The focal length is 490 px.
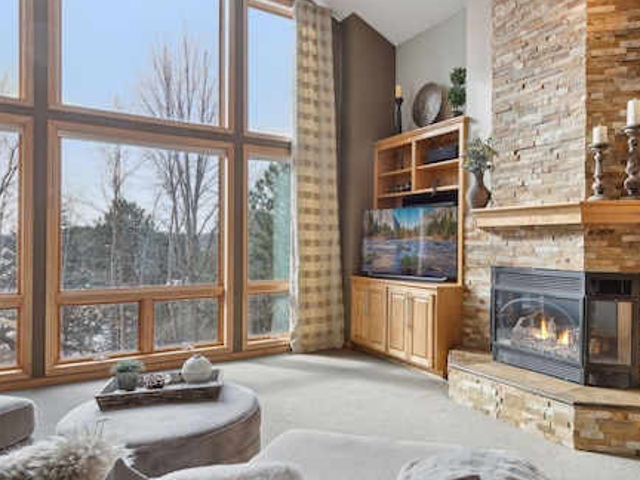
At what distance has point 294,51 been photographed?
5324mm

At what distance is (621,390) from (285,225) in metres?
3.61

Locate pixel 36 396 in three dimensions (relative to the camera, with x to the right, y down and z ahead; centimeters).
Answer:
(-214, 120, 402)

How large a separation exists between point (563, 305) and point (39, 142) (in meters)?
4.31

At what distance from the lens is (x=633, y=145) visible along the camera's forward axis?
9.45ft

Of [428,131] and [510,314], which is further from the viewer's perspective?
[428,131]

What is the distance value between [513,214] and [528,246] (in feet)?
0.96

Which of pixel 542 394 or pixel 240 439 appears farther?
pixel 542 394

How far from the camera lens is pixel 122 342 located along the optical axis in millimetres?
4699

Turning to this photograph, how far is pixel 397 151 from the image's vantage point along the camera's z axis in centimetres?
556

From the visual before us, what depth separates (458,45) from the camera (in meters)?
4.85

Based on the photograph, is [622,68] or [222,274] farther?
[222,274]

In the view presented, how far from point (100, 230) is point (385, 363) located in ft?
9.52

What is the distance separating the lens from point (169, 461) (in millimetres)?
1975

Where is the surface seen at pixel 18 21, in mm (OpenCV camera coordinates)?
(-2407, -1763, 4362)

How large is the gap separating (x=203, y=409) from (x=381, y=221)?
128 inches

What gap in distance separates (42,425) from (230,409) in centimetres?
173

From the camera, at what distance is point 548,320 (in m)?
3.37

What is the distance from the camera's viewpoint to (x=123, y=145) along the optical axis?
4.75 m

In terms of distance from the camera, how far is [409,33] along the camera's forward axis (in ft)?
17.7

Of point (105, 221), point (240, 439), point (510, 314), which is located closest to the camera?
point (240, 439)

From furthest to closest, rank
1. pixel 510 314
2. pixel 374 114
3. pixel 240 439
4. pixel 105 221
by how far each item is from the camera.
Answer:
pixel 374 114 > pixel 105 221 > pixel 510 314 > pixel 240 439

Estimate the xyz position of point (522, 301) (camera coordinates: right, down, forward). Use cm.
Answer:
(154, 47, 360)
